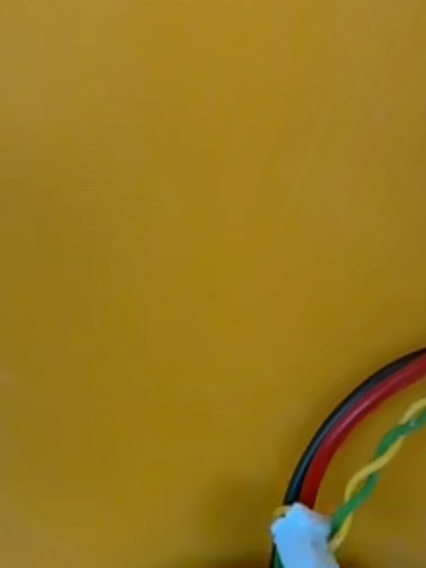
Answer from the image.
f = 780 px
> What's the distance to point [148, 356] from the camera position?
9.9 cm
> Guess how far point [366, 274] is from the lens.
9.5 cm
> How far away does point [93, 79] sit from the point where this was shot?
8.8 cm
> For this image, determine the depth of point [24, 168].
9.2 cm
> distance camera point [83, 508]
10.6 cm
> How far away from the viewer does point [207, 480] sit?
10.4 cm
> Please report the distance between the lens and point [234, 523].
10.7 cm
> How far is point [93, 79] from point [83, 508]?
5.5 cm
